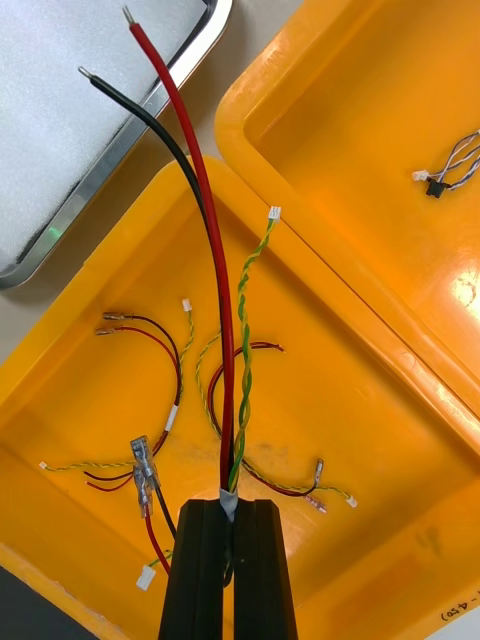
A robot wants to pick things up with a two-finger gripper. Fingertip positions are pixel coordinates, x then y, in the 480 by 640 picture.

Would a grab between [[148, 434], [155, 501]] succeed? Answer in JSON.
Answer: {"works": false, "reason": "finger_hits_object"}

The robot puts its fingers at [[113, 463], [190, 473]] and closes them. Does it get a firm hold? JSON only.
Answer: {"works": true}

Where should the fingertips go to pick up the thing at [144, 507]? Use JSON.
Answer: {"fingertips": [[129, 459], [176, 462]]}

